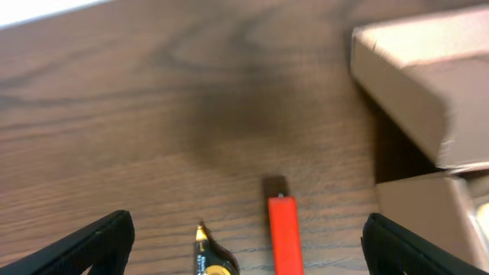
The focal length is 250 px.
[INFO] left or right from the jaws to the box at column 420, row 56: Right
[INFO] approach-axis distance from the jaw tips to the box at column 420, row 56: 164 mm
[INFO] vertical TCP jog to the box at column 420, row 56 in wrist frame: Up by 41 mm
